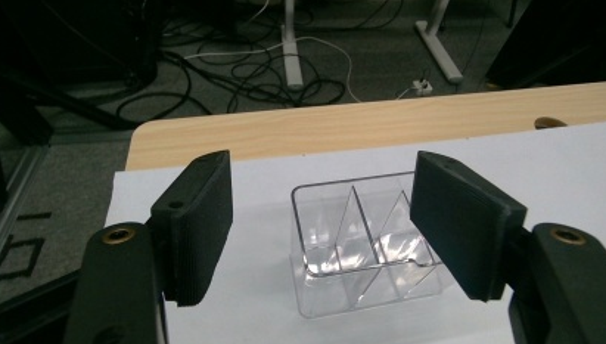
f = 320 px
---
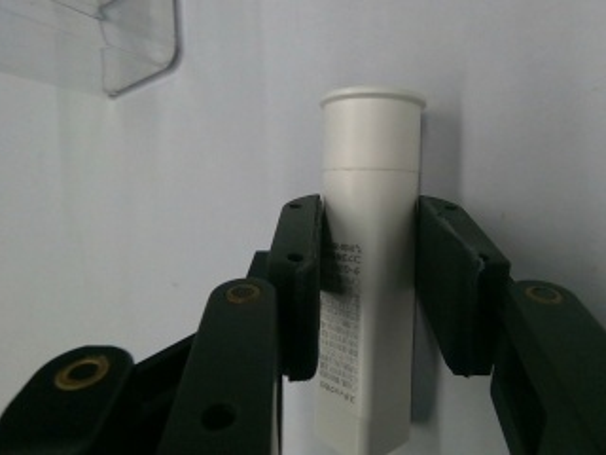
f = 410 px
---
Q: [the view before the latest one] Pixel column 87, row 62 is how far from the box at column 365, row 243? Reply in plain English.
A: About 135.7 cm apart.
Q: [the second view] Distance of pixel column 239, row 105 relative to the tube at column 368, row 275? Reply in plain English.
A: Looks like 9.1 cm.
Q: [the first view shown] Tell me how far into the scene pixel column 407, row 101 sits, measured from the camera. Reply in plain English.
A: 45.4 cm from the camera.
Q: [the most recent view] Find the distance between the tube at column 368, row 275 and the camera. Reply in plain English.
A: The tube at column 368, row 275 sits about 9.2 cm away.
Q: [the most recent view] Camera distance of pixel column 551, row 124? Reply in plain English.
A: Looks like 9.2 cm.
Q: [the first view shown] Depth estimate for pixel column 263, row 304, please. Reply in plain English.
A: Depth: 26.3 cm.
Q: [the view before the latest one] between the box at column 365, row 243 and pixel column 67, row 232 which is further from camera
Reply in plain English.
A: Farther: pixel column 67, row 232
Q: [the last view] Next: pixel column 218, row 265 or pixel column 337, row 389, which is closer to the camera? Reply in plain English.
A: Pretty sure it's pixel column 337, row 389.
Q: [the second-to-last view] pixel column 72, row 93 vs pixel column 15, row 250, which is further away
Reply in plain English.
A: Farther: pixel column 72, row 93
